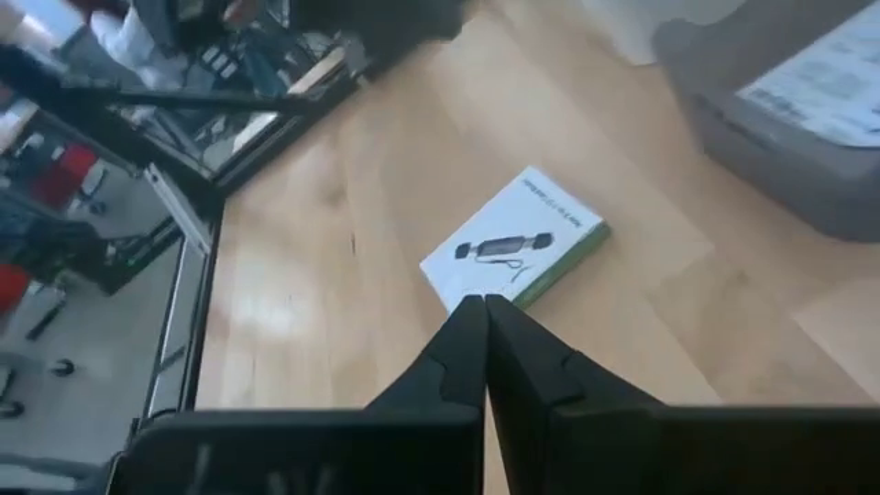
Could a parallel gripper set to 6 inches close around the box at [532, 233]?
a) Yes
b) No
a)
What's the distance to the white bin at [627, 19] from the camera position?
a) 12.5 inches
b) 8.1 inches
a)
What's the camera depth reading for the grey bin at [814, 173]?
a) 7.6 inches
b) 16.0 inches
c) 33.6 inches
a)
What's the distance to the box at [532, 233] from the camera position?
a) 12.0 inches
b) 21.4 inches
c) 38.2 inches
d) 68.3 inches
a)
